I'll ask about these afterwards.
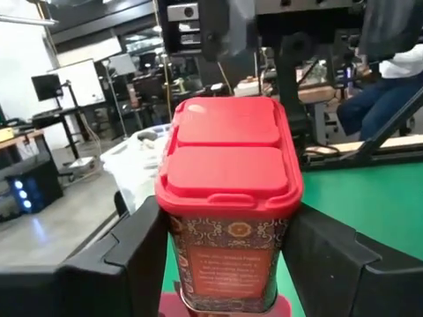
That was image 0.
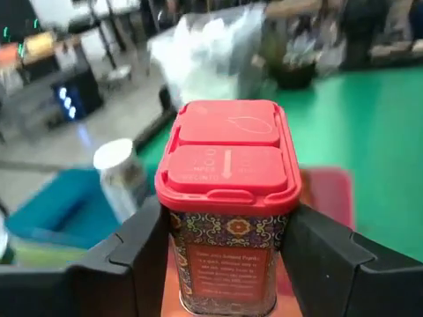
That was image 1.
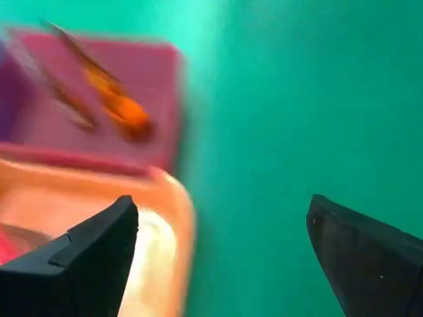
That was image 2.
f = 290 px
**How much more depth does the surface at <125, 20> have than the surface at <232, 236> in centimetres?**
10 cm

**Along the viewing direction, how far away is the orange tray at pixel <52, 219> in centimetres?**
27 cm

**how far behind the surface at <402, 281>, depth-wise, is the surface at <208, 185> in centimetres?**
23 cm

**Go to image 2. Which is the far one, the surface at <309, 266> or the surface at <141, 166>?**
the surface at <309, 266>

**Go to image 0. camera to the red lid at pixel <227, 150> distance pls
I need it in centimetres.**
10 cm

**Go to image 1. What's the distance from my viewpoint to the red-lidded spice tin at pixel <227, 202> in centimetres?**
8 cm

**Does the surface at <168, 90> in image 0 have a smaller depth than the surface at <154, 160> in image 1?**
no

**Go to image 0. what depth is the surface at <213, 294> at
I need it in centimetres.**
12 cm

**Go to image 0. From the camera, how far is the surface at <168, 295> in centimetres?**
31 cm

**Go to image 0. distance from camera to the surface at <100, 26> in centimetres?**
481 cm

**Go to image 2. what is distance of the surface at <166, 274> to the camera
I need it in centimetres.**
26 cm

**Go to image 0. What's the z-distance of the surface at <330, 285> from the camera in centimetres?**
7 cm

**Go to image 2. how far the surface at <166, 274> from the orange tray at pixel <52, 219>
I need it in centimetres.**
12 cm

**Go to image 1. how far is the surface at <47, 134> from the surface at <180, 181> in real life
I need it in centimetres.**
359 cm

